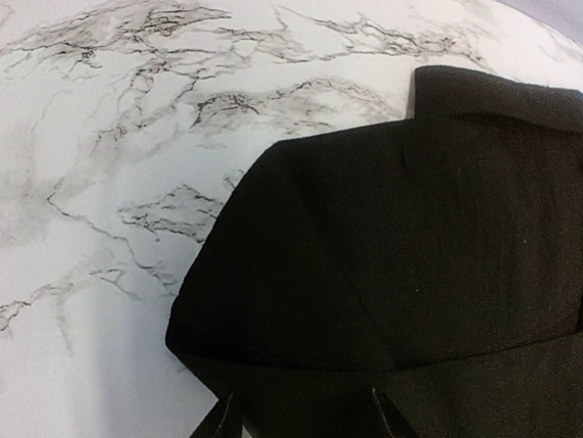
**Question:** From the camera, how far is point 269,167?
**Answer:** 4.6in

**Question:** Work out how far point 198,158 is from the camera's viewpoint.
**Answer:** 4.9in

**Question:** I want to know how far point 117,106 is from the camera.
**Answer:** 4.8in

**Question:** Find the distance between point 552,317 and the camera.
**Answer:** 5.1in

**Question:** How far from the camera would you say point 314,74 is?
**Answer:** 5.5in

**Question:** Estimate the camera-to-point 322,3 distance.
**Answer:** 5.9in

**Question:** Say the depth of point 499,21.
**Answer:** 7.1in

